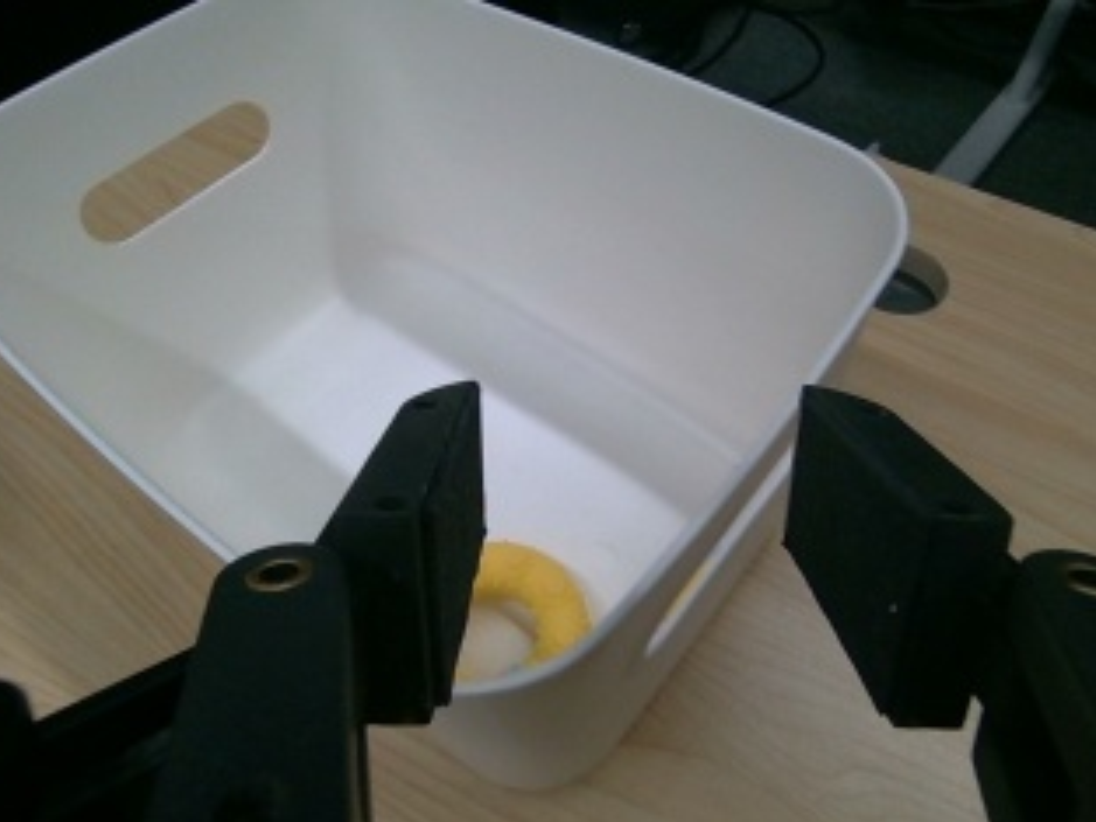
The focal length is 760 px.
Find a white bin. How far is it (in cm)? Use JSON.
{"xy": [519, 218], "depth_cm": 32.8}
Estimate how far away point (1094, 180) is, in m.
1.349
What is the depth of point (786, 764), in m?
0.254
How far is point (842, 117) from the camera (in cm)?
146.8
